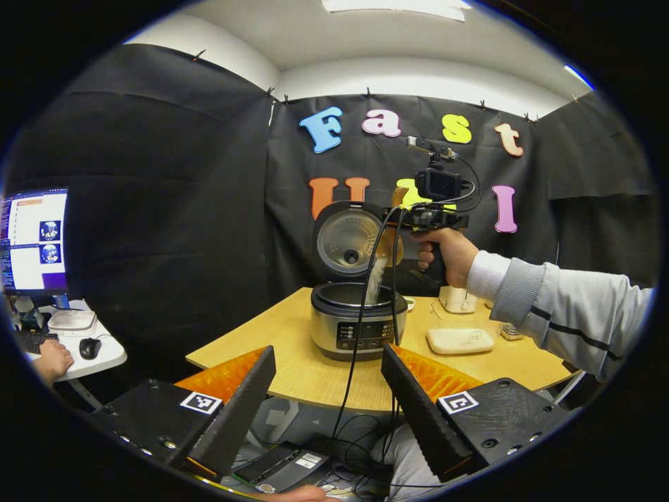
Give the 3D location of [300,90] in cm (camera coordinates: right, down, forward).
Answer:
(-22.9, -122.7, 110.1)

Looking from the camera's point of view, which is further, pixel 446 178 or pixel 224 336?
pixel 224 336

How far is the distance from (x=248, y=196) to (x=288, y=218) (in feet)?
0.819

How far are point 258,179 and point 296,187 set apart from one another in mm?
215

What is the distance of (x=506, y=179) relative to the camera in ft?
2.986

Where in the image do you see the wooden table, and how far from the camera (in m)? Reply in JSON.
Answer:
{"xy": [293, 367], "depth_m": 0.411}

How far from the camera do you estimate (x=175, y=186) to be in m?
0.693

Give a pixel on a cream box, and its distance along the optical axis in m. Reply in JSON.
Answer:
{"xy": [458, 341], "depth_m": 0.463}

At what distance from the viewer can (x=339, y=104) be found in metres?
1.068

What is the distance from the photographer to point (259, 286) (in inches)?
44.33

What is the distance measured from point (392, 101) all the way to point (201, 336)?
5.804 ft

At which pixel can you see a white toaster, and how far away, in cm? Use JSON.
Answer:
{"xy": [456, 300], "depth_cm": 70.2}

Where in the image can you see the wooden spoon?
(387, 245)

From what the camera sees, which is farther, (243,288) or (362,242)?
(243,288)

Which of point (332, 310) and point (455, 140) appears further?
point (455, 140)

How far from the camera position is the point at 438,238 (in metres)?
0.314

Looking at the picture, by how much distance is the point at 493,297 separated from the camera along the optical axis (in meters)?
0.239

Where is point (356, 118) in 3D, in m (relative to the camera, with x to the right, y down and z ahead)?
(0.125, -0.871, 1.062)

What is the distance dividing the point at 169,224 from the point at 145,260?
0.635ft

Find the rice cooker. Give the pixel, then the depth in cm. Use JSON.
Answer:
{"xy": [330, 326], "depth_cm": 42.5}

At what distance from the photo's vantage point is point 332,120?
3.548ft

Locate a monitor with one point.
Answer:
(30, 241)

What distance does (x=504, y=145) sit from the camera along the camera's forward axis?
88.7 cm
